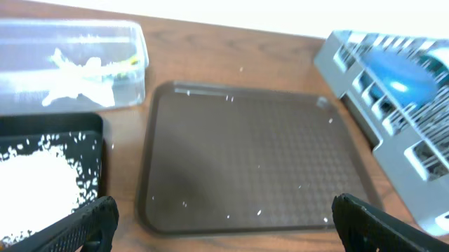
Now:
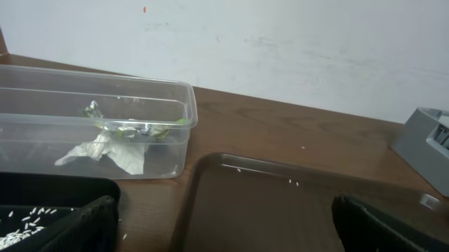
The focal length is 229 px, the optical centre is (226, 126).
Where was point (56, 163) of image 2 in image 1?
[43, 103]
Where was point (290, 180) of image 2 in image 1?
[227, 97]
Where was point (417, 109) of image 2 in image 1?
[333, 31]
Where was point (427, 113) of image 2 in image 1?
[339, 34]
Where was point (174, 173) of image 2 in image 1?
[138, 100]
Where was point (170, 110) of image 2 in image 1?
[124, 48]
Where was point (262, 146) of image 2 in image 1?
[207, 71]
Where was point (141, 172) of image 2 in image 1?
[113, 104]
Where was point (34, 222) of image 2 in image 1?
[47, 145]
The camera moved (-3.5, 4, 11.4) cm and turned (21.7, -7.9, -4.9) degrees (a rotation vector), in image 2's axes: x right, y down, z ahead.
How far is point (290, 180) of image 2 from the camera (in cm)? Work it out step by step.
Same point in image 1: (227, 97)
Lens distortion: small
With the camera's turn undone = (227, 97) rotated by (-21.7, 7.9, 4.9) degrees = (258, 187)
Shift in x = 258 - 290 = -32 px
Pixels from centre = 258 - 226 = 32 px
Depth = (focal length × move right - pixels from centre × move ahead) / shift = (229 × (-3.5) - 32 × 11.4) / (-32) = (-801.5 - 364.8) / (-32) = -1166.3 / (-32) = 36.4 cm
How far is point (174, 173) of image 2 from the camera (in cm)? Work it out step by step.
Same point in image 1: (138, 100)
Lens distortion: small
With the camera's turn undone = (138, 100) rotated by (-21.7, 7.9, 4.9) degrees = (170, 181)
Shift in y = 181 - 173 = 8 px, too small to triangulate
Estimated depth ≈ 31.8 cm
